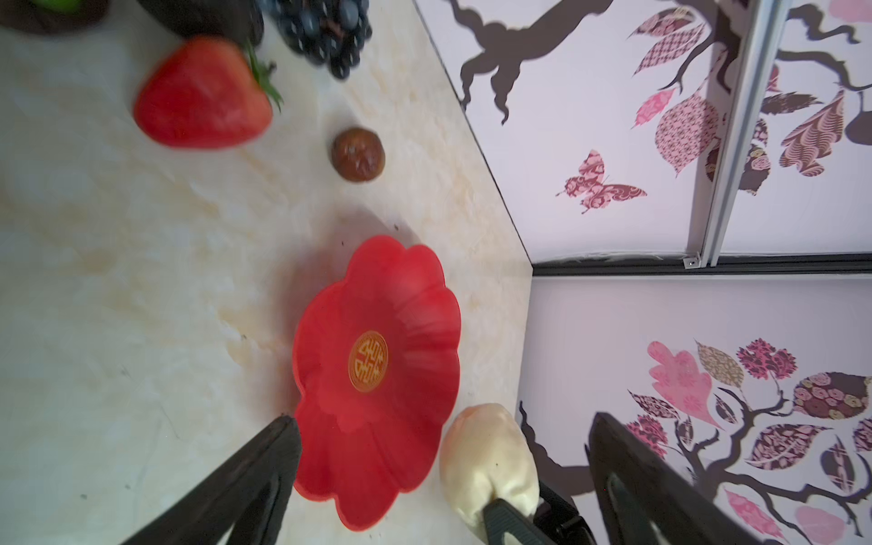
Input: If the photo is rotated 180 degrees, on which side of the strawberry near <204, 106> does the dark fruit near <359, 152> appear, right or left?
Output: left
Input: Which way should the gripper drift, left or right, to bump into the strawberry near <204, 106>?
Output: left
